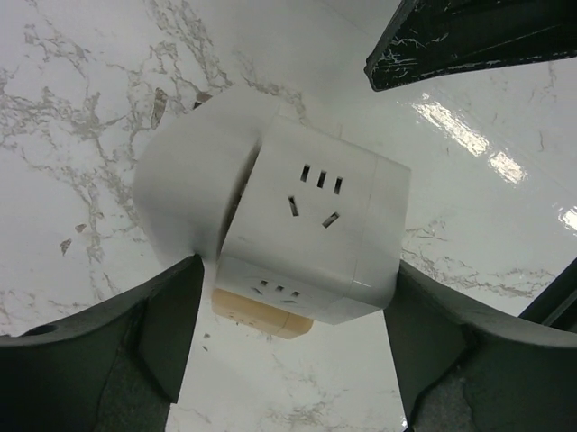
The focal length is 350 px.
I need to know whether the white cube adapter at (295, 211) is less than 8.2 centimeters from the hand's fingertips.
yes
